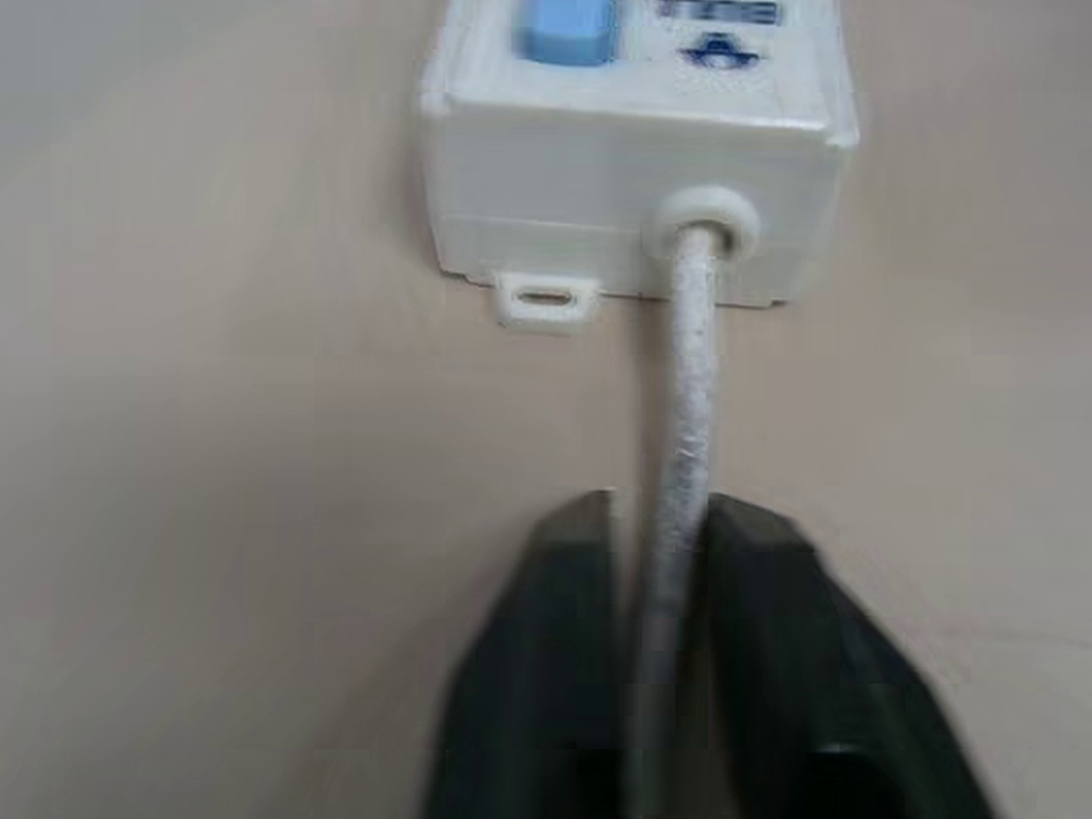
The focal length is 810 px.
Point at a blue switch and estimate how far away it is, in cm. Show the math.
Position in the image: (567, 13)
Opposite edges: (518, 17), (616, 17)
Span in the image = 616 - 518 = 98 px
Actual span ~ 1.3 cm
Depth = focal length * actual span / span in the image = 810 * 1.3 / 98 = 10.7 cm
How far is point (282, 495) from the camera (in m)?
0.110
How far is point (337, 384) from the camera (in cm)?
12.1
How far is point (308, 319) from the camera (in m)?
0.127
